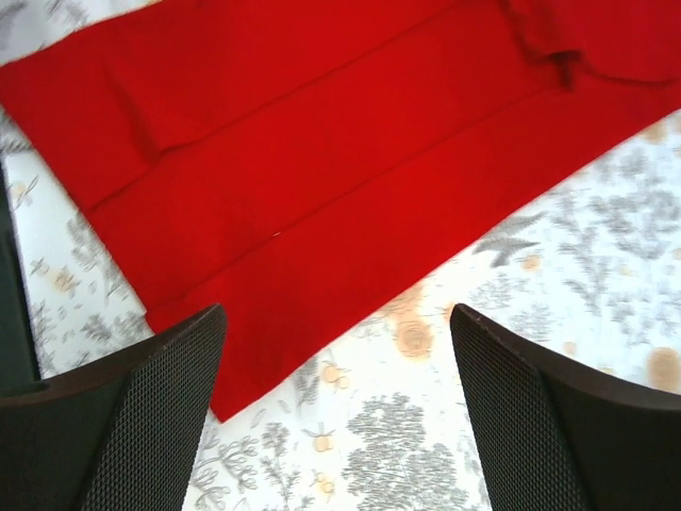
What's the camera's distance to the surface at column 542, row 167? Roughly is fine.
0.35 metres
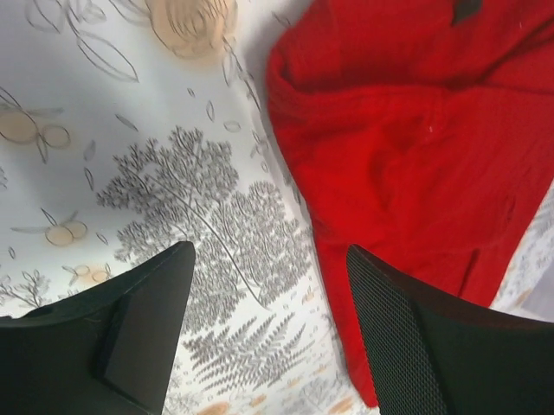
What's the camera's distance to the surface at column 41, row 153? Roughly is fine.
0.12 metres
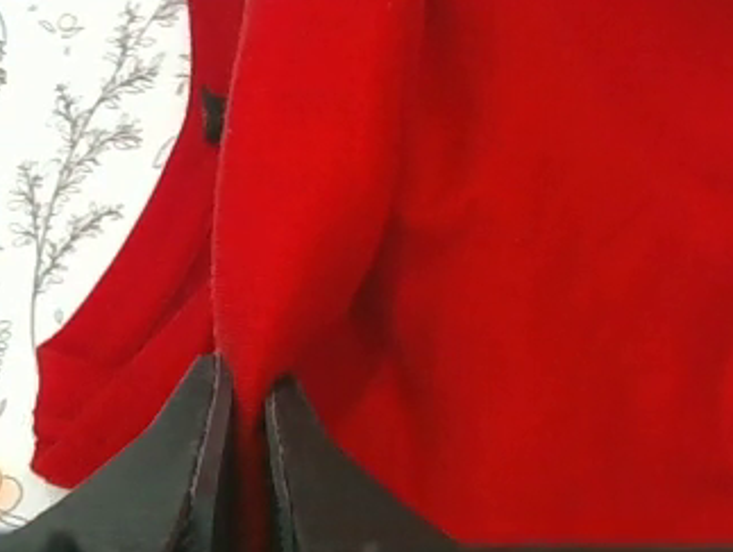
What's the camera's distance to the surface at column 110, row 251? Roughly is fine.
0.24 metres
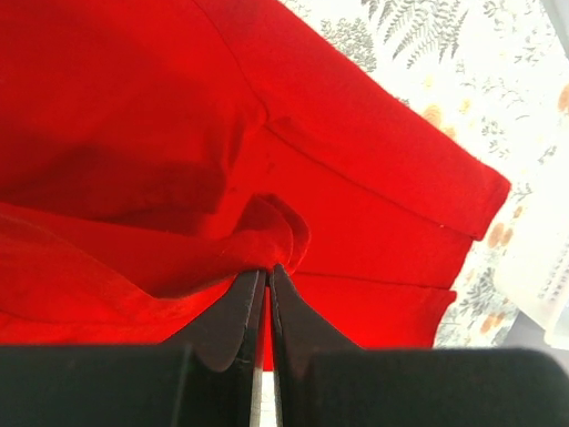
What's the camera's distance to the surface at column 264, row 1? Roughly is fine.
0.27 metres
